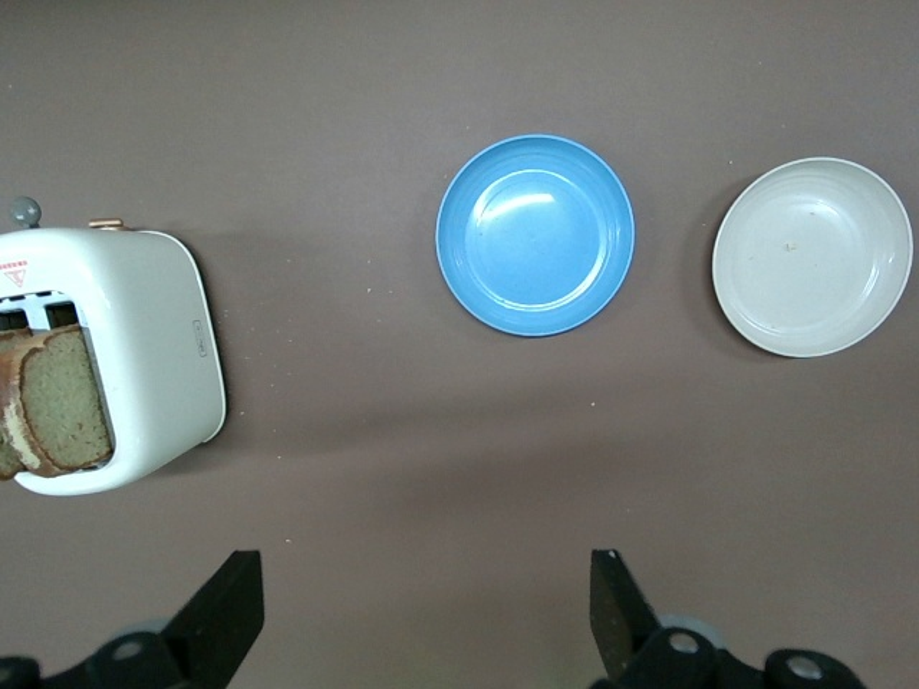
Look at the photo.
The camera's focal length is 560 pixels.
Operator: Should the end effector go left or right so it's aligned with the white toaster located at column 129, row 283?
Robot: left
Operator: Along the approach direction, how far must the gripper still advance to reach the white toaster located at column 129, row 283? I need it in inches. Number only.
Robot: 12.2
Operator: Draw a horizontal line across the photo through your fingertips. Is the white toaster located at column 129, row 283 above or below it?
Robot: above
